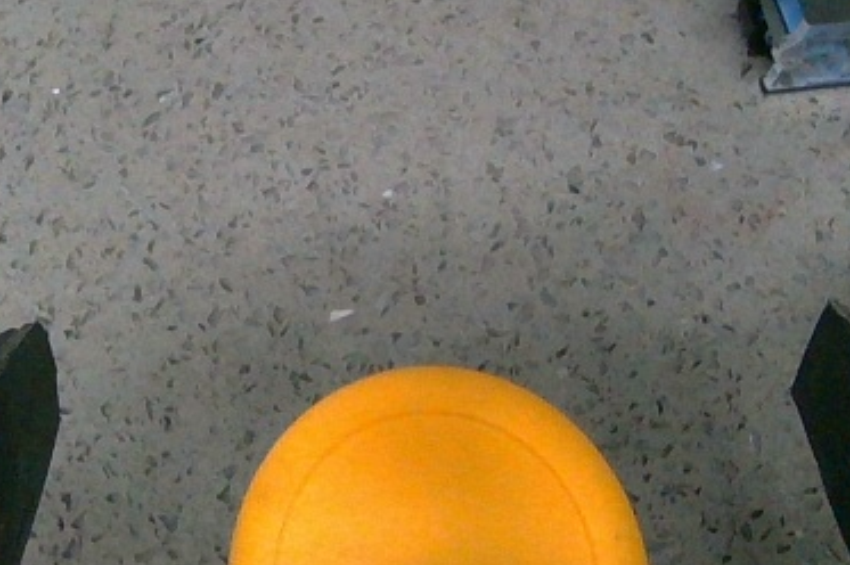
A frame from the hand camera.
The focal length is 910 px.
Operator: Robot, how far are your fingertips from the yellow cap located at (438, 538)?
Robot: 1.0 inches.
